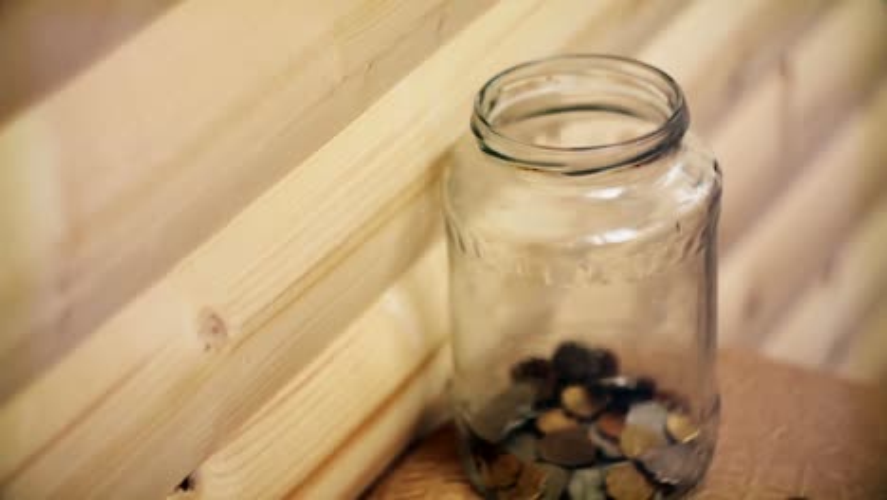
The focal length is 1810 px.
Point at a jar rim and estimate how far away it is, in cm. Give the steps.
Pixel: (582, 152)
Endpoints: (472, 124), (688, 112)
Apparent span = √((688 - 472)² + (124 - 112)²) = 216 px
True span ≈ 8.0 cm
Distance from the camera = focal length · true span / apparent span = 1810 · 8.0 / 216 = 67.0 cm
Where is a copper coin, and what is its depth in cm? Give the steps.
Pixel: (675, 464)
Endpoints: (637, 459), (705, 466)
Apparent span = √((705 - 637)² + (466 - 459)²) = 68 px
True span ≈ 2.7 cm
Distance from the camera = focal length · true span / apparent span = 1810 · 2.7 / 68 = 71.9 cm
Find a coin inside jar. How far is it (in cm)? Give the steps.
Pixel: (567, 447)
Endpoints: (539, 446), (596, 449)
Apparent span = √((596 - 539)² + (449 - 446)²) = 57 px
True span ≈ 2.2 cm
Distance from the camera = focal length · true span / apparent span = 1810 · 2.2 / 57 = 69.9 cm
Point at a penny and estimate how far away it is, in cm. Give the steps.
Pixel: (582, 362)
Endpoints: (552, 360), (616, 364)
Apparent span = √((616 - 552)² + (364 - 360)²) = 64 px
True span ≈ 2.6 cm
Distance from the camera = focal length · true span / apparent span = 1810 · 2.6 / 64 = 73.5 cm
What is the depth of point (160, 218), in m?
0.584
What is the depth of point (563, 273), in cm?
71.2
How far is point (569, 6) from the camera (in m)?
0.748
